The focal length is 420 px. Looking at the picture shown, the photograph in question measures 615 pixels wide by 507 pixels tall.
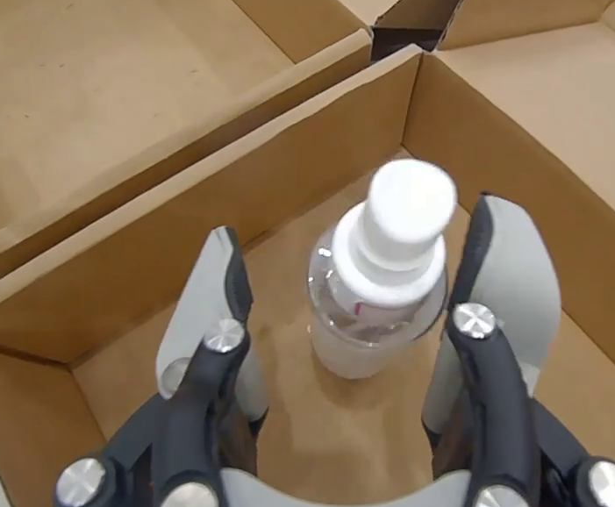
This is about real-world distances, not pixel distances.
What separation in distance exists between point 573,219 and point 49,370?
0.755ft

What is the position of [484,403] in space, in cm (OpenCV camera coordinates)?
(3.1, 2.7, 7.2)

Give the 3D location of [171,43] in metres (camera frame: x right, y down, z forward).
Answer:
(-0.090, -0.136, 0.274)

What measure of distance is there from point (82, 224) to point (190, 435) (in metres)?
0.12

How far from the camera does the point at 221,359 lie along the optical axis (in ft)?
0.29

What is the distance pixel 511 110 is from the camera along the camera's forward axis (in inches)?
6.40

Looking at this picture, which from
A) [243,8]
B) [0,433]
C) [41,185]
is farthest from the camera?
[243,8]

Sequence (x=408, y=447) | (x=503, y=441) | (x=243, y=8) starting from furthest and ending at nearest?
(x=243, y=8)
(x=408, y=447)
(x=503, y=441)

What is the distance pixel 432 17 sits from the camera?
0.597ft

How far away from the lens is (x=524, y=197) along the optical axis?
0.18 m

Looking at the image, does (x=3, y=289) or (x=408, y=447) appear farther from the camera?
(x=408, y=447)

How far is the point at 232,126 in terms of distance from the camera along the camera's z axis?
173mm

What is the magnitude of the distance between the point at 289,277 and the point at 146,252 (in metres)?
0.07

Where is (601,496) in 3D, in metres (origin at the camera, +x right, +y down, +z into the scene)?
(0.047, 0.040, 0.062)

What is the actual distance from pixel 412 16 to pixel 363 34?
2.6 cm

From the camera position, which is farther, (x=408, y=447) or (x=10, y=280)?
(x=408, y=447)

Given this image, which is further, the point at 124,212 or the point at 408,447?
the point at 408,447

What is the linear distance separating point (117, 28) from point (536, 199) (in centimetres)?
28.3

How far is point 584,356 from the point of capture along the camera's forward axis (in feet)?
0.61

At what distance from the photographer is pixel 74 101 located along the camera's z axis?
0.26 metres

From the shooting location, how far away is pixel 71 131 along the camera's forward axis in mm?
254

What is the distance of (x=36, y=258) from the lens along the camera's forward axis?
0.537 feet

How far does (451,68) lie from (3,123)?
0.26m
